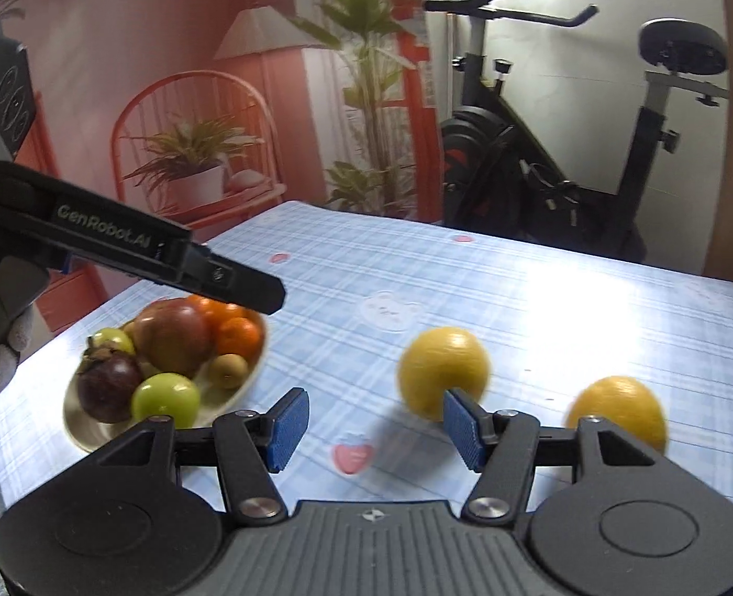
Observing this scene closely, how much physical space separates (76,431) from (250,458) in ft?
0.84

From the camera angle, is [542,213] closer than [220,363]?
No

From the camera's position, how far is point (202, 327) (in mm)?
289

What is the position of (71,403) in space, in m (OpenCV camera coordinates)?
(-0.244, 0.086, 0.249)

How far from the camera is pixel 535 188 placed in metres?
0.77

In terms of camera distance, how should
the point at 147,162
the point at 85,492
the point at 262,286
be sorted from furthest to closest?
the point at 147,162, the point at 262,286, the point at 85,492

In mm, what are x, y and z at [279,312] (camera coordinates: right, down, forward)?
(-83, 14, 368)

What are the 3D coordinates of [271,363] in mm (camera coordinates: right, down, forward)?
(-76, 53, 306)

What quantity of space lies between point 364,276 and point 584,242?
76.7cm

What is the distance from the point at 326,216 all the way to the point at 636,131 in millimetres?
699

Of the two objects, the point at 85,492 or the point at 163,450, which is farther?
the point at 163,450

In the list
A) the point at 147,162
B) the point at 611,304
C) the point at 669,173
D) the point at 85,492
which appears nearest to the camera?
the point at 85,492

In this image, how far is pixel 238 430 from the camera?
0.08 meters

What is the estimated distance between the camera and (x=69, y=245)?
0.307ft

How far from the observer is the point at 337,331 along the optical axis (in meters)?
0.33

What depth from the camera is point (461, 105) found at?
1110 mm

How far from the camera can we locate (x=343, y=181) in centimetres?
103.7

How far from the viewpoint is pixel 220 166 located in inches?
33.98

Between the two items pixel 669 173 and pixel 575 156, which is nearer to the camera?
pixel 669 173

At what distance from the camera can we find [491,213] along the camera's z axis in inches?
46.38

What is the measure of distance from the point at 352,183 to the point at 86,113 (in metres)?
0.73

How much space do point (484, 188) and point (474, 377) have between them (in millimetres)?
1069

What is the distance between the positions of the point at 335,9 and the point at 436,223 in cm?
74.4
